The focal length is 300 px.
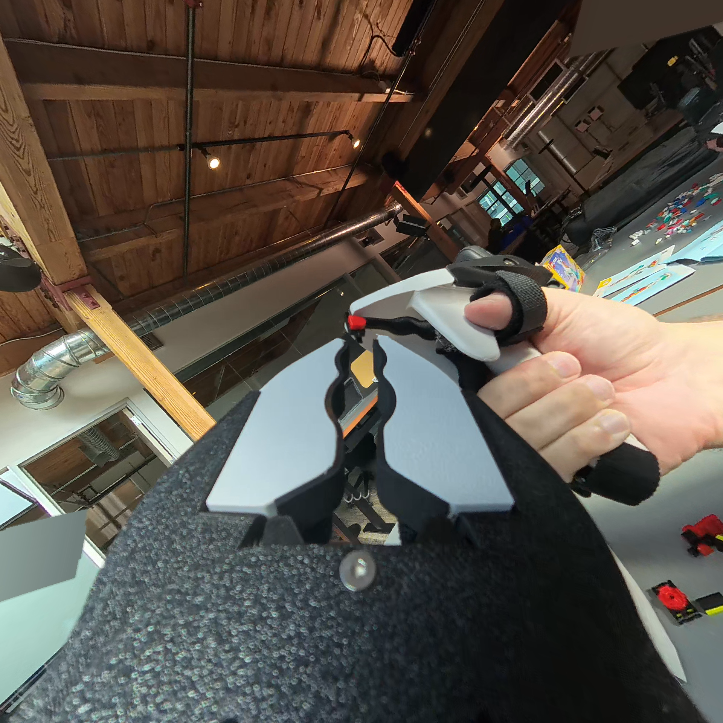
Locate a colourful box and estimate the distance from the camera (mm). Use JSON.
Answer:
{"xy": [563, 270], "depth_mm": 976}

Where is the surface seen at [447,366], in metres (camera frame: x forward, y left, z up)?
(0.184, -0.052, -0.003)

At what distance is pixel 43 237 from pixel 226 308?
245.5 cm

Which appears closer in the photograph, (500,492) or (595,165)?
(500,492)

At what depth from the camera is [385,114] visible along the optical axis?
440.8 centimetres

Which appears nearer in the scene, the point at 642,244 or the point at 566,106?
the point at 642,244

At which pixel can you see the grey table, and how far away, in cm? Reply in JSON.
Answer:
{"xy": [641, 555], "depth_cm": 28.0}

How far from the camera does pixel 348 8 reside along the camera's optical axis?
2720 millimetres

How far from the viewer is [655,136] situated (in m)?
4.086

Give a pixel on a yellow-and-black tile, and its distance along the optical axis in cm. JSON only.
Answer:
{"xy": [712, 610], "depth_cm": 21.9}

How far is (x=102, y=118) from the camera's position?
2099mm

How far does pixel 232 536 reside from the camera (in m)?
0.058

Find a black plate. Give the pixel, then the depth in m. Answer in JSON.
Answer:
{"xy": [671, 608], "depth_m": 0.233}

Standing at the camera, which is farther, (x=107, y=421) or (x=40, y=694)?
(x=107, y=421)

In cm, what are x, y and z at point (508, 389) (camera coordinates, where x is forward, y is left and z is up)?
(15.4, -7.5, -1.4)

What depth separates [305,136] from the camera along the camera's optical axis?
3527 mm

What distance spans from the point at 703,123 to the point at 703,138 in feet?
0.161

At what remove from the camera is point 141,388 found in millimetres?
3406

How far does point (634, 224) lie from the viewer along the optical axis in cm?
112.5

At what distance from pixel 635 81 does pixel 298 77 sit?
4.878 metres

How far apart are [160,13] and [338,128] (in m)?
2.397
